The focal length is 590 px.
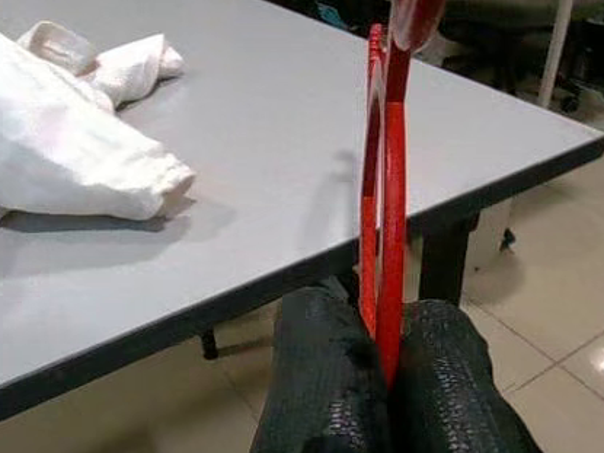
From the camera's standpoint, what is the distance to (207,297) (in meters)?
0.247

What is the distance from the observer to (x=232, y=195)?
314mm

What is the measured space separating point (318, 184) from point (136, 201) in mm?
96

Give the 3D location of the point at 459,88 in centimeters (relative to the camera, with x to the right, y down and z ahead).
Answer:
(11.4, -9.9, 42.7)

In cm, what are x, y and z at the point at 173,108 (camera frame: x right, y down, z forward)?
(-8.9, -8.1, 42.0)

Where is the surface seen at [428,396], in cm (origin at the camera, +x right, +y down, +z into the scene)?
(1.4, 1.9, 6.5)

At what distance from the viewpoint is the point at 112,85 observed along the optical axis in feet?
1.379

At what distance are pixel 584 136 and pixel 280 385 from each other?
35.0 cm

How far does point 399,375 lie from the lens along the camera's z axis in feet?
0.237

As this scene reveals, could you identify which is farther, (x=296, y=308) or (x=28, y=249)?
(x=28, y=249)

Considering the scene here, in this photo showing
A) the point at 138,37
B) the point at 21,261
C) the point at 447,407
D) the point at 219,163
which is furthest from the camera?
the point at 138,37

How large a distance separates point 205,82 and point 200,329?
0.259 meters

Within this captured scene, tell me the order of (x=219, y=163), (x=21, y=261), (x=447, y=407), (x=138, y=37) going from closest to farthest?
1. (x=447, y=407)
2. (x=21, y=261)
3. (x=219, y=163)
4. (x=138, y=37)

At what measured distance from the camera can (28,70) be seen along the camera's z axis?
28.4cm

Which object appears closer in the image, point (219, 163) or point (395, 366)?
point (395, 366)

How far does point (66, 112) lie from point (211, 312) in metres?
0.119

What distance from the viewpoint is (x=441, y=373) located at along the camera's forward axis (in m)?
0.067

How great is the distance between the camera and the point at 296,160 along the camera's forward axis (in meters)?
0.344

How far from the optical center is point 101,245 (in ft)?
0.915

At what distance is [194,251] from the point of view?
0.273 meters

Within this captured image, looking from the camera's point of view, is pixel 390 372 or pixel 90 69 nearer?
pixel 390 372

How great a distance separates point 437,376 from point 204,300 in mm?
189

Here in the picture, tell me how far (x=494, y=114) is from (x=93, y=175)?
254 millimetres
